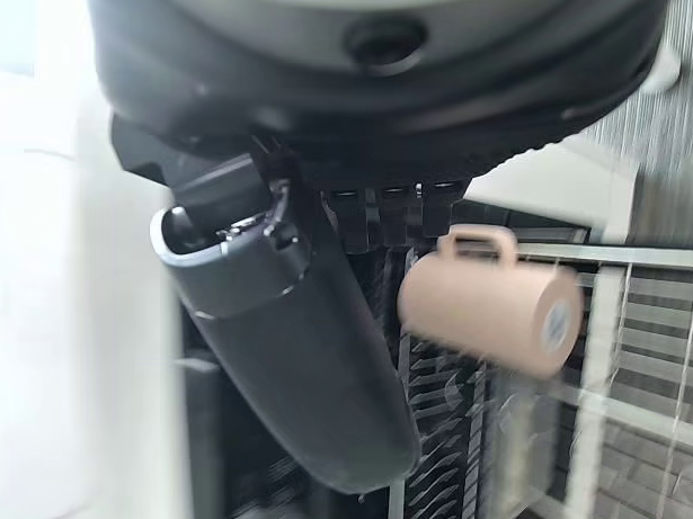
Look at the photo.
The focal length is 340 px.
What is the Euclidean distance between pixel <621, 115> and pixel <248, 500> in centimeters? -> 82.5cm
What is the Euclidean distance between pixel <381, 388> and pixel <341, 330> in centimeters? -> 2.1cm
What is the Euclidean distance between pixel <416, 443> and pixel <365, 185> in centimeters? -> 7.4cm
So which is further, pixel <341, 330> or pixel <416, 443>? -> Pixel <416, 443>
